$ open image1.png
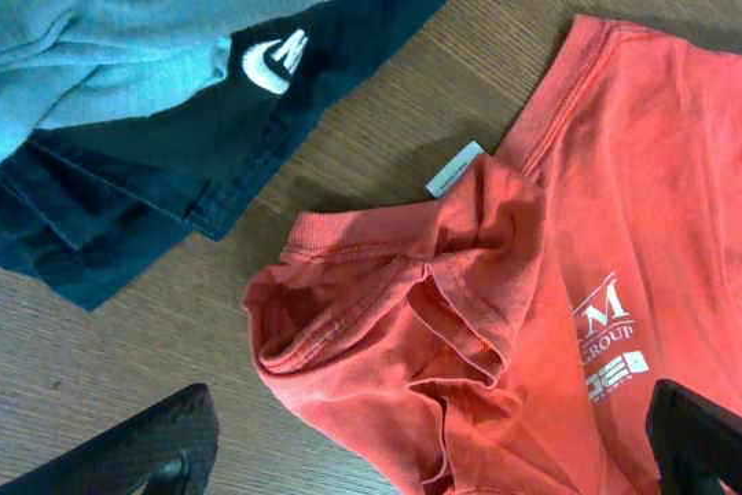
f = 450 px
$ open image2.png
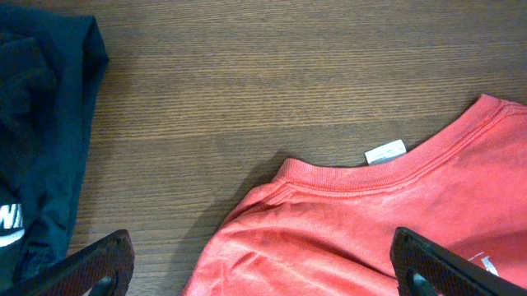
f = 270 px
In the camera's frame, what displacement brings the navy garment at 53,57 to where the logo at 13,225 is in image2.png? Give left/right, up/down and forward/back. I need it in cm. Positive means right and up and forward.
-2.4, -10.1, 0.0
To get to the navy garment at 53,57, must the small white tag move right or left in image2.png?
left
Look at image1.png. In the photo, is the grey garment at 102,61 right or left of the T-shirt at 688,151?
left
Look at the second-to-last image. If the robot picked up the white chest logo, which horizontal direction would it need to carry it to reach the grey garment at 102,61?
left
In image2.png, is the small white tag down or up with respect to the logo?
up
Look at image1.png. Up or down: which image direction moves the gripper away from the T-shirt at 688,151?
down
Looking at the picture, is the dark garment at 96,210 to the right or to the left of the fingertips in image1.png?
left
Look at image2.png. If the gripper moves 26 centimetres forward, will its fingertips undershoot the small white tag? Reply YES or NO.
NO.
